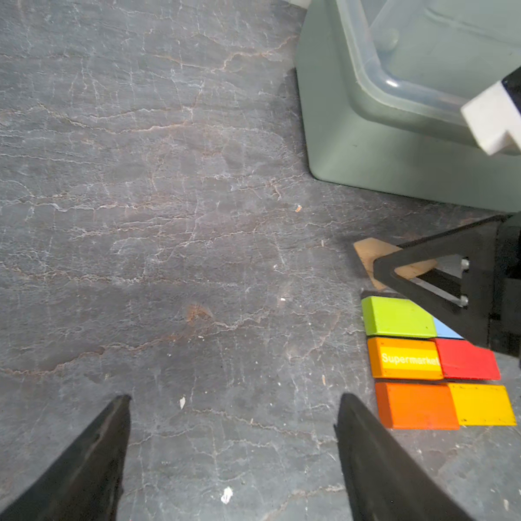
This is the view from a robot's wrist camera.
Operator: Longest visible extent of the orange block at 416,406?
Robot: It's about 62 mm long.
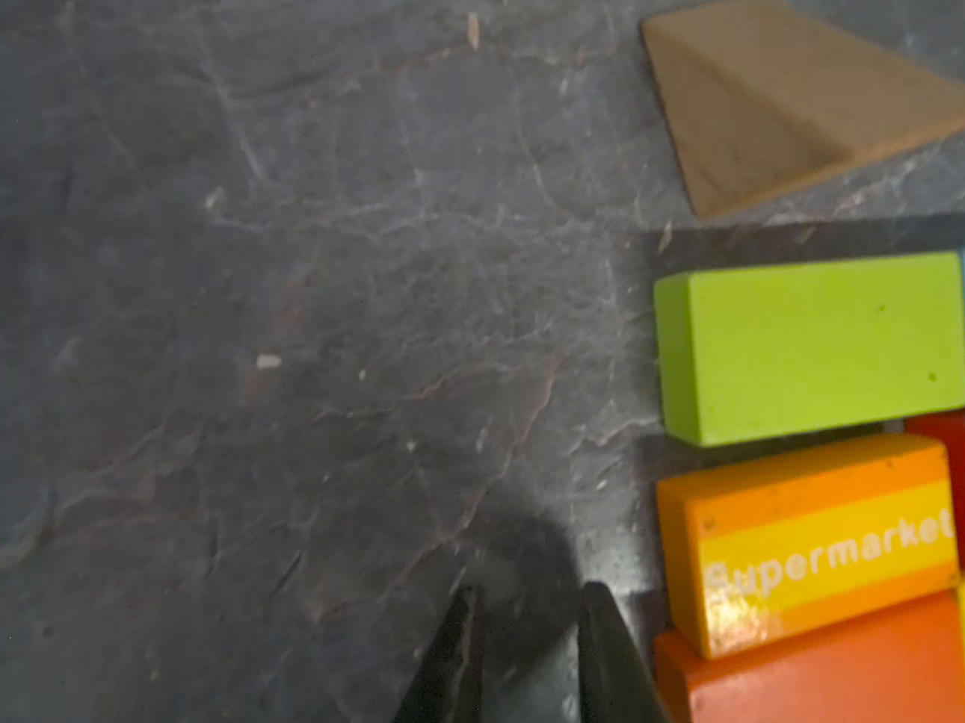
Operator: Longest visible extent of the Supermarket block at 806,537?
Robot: It's about 60 mm long.
